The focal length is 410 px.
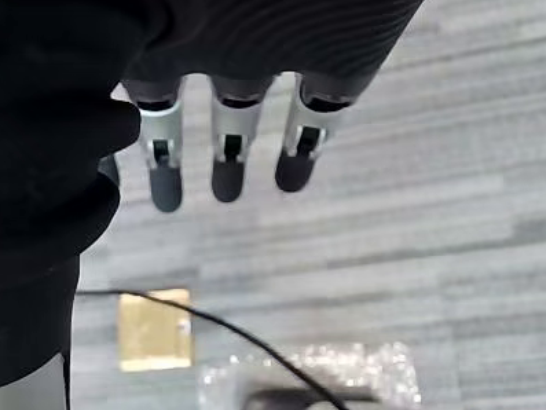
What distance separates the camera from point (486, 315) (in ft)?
1.835

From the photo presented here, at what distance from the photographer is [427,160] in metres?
0.610

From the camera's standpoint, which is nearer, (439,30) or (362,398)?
(362,398)

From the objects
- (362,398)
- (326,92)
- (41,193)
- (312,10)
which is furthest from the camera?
(362,398)

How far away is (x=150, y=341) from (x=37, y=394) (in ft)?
1.676

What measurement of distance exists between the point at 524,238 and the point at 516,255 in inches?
0.96

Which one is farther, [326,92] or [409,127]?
[409,127]

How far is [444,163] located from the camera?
0.608 metres

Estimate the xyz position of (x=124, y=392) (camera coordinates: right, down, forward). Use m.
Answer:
(-0.212, 0.268, 0.550)

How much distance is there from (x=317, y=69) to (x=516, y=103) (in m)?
0.615

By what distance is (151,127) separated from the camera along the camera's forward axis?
0.168 m

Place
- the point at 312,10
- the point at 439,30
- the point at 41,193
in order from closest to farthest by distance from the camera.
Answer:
the point at 41,193
the point at 312,10
the point at 439,30

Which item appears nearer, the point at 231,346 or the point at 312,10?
the point at 312,10

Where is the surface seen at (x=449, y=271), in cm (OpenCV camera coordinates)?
(23.1, 9.0, 57.3)

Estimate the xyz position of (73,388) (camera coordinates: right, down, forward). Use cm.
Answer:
(-29.2, 26.8, 55.7)

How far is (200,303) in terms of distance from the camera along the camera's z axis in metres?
0.577

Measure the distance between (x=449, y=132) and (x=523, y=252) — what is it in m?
0.186

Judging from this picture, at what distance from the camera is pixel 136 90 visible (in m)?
0.122

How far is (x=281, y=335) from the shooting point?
1.837ft

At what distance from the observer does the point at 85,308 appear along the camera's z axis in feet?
1.931

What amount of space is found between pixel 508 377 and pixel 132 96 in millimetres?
591

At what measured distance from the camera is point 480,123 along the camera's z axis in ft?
2.023

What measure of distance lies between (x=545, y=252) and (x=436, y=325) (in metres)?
0.167
